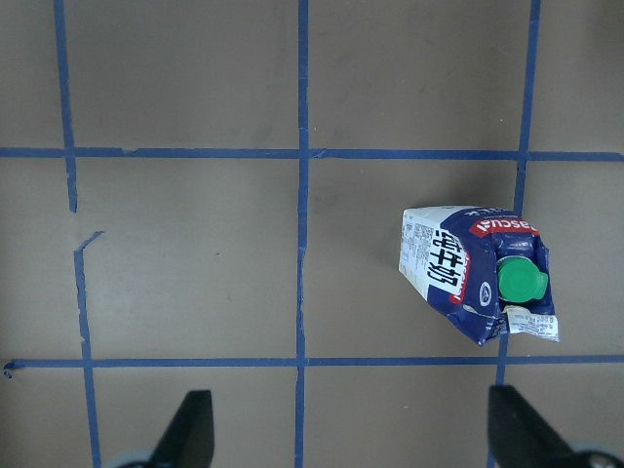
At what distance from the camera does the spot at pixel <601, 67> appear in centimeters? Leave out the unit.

47.5

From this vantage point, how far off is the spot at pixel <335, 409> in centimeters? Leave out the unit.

53.9

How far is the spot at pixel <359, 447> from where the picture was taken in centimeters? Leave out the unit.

54.9

